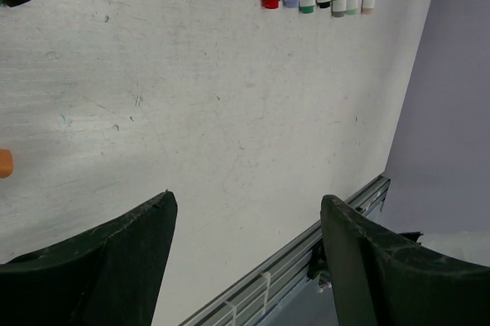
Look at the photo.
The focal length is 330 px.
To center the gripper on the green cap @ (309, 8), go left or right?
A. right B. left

A. right

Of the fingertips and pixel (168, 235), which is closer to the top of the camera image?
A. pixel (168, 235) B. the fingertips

B. the fingertips

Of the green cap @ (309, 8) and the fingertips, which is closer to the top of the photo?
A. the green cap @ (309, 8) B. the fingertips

A. the green cap @ (309, 8)

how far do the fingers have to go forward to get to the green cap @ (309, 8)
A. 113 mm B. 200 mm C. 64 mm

B. 200 mm

